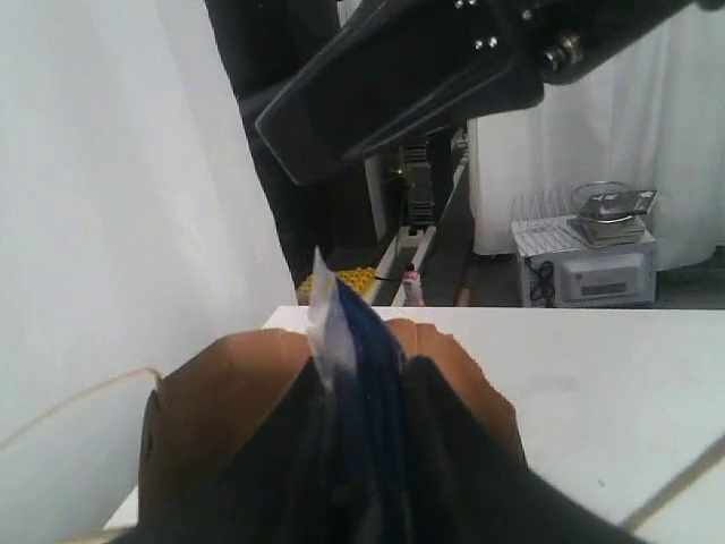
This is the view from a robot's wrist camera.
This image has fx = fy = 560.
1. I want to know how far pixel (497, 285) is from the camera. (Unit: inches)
76 inches.
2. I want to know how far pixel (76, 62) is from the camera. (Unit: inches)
24 inches.
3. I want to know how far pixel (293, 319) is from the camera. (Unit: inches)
30 inches.
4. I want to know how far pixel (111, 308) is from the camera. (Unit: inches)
25 inches.
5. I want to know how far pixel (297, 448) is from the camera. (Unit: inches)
3 inches.
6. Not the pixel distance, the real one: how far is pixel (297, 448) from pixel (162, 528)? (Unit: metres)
0.02 metres.
